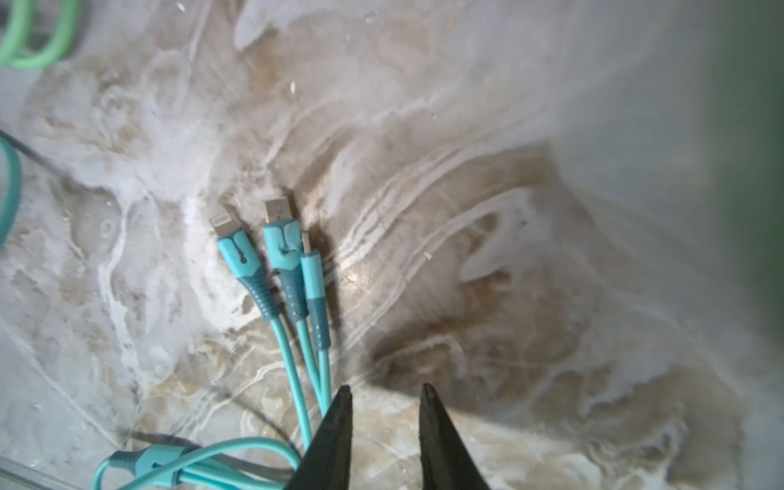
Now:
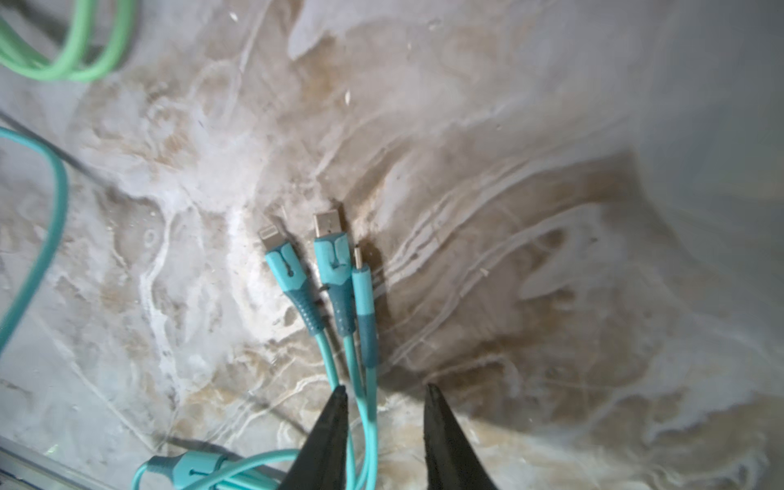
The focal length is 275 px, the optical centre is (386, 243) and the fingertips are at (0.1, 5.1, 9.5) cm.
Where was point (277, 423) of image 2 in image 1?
[239, 412]
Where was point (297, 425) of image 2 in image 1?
[259, 413]
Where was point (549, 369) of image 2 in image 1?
[491, 348]
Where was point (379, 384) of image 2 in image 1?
[334, 369]
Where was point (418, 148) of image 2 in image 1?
[361, 136]
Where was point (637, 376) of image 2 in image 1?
[570, 352]
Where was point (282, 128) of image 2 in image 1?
[232, 116]
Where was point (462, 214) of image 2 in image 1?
[405, 200]
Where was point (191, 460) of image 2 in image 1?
[154, 454]
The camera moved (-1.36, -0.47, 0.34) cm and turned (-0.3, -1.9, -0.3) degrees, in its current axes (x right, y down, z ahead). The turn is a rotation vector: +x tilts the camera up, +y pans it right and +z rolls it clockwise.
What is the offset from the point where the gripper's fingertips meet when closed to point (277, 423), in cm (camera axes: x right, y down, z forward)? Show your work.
Same point in image 1: (239, 412)
Lens distortion: small
Corrected for the turn = (239, 412) rotated by (0.3, 1.9, 0.3) degrees = (250, 406)
Disparity in x = 250 - 277 = -27 px
Pixels from centre = 250 - 386 = -136 px
Depth = (focal length * move right - pixels from centre * move ahead) / disparity = (275 * (-1.36) - (-136) * 0.34) / (-27) = (-374 - (-46.24)) / (-27) = -327.76 / (-27) = 12.1 cm
Right of the camera ~ -4.8 cm
Down from the camera ~ 7.4 cm
Offset = (right, down, depth) - fingertips = (-4.8, 7.4, 12.1) - (0.1, 5.1, 9.5) = (-4.9, 2.3, 2.6) cm
If I closed now, would that point be between the fingertips? no
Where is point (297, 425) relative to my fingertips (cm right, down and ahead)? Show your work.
Same point in image 1: (259, 413)
Lens distortion: small
Corrected for the turn = (259, 413) rotated by (0.3, 1.9, 0.3) degrees = (269, 408)
Disparity in x = 269 - 297 = -28 px
Pixels from centre = 269 - 386 = -117 px
Depth = (focal length * move right - pixels from centre * move ahead) / disparity = (275 * (-1.36) - (-117) * 0.34) / (-28) = (-374 - (-39.78)) / (-28) = -334.22 / (-28) = 11.9 cm
Right of the camera ~ -3.9 cm
Down from the camera ~ 7.4 cm
Offset = (right, down, depth) - fingertips = (-3.9, 7.4, 11.9) - (0.1, 5.1, 9.5) = (-4.0, 2.3, 2.4) cm
If I closed now, would that point be between the fingertips? no
